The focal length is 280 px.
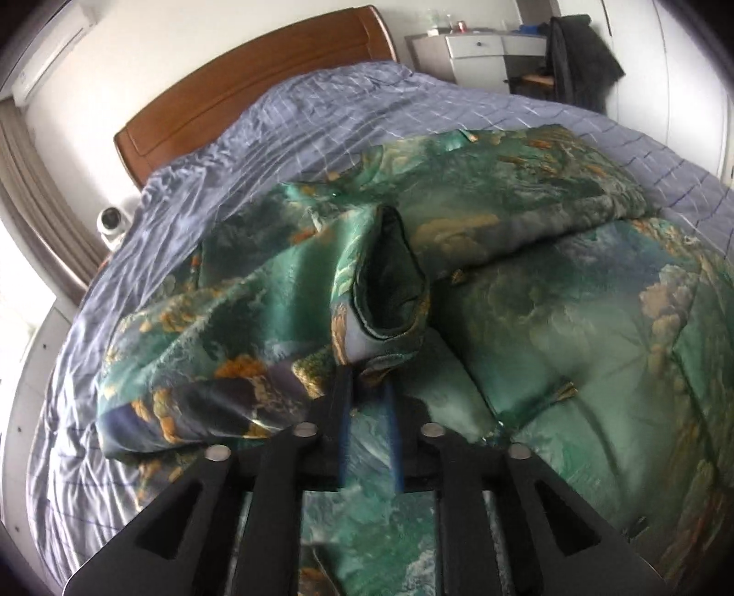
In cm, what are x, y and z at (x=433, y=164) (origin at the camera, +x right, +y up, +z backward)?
(7.8, 16.1, -29.4)

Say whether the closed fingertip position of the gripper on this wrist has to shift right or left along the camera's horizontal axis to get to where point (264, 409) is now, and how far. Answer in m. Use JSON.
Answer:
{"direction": "left", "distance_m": 0.053}

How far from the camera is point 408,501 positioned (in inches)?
4.26

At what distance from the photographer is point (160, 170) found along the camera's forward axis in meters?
1.08

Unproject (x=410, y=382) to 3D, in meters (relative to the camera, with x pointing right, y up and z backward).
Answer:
(0.024, -0.041, -0.146)

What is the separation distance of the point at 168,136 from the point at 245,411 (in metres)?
2.01

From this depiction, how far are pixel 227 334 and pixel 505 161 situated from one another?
0.30m

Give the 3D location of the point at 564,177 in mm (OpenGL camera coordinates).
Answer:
(190, 122, -202)

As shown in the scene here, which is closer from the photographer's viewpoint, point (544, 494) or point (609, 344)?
point (544, 494)

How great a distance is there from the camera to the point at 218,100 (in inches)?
49.91

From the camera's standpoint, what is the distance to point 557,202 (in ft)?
0.61

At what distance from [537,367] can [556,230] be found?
12.7cm

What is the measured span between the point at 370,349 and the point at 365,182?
30.5cm

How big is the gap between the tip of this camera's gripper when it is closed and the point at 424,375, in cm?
3.6

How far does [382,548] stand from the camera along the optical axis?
0.10m

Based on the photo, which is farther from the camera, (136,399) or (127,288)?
(127,288)

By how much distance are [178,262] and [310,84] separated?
1.19m

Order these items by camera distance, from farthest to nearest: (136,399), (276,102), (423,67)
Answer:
(423,67) > (276,102) > (136,399)

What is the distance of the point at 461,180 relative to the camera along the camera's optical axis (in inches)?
9.81

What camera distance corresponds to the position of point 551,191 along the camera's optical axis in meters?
0.20

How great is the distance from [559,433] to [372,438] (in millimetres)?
94

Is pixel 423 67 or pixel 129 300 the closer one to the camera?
pixel 129 300

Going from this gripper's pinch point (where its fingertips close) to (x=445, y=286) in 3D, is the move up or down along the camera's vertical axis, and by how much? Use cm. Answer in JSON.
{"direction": "up", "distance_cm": 4.8}

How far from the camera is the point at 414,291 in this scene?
0.13m

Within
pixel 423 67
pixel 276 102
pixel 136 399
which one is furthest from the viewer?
pixel 423 67

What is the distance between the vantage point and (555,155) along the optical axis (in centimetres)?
22.6

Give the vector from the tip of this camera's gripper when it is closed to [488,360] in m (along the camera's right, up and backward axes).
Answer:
(0.068, 0.004, -0.014)
